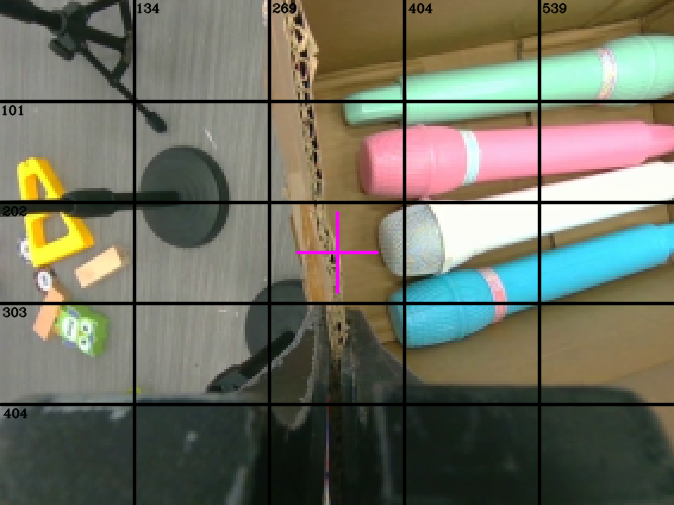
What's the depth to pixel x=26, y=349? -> 64.9 cm
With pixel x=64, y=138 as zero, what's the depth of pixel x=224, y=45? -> -9.4 cm
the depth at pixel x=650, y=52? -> 29.3 cm
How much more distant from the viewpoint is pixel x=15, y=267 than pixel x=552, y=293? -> 32.5 cm
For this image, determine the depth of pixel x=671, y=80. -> 30.1 cm
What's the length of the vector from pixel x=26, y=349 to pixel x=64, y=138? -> 30.0 cm
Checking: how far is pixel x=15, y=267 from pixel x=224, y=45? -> 42.3 cm
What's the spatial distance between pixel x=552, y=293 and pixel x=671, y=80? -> 16.1 cm
